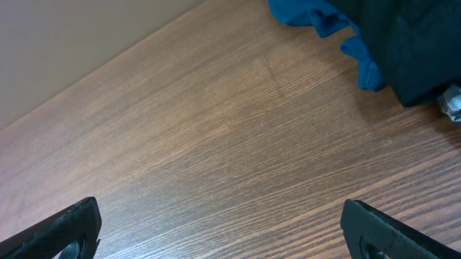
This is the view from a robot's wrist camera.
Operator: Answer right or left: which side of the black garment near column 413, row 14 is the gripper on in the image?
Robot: left
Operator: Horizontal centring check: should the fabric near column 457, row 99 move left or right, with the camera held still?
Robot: left
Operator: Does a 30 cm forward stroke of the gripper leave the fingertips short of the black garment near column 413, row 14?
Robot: no
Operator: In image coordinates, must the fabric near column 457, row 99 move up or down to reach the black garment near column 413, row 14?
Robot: up
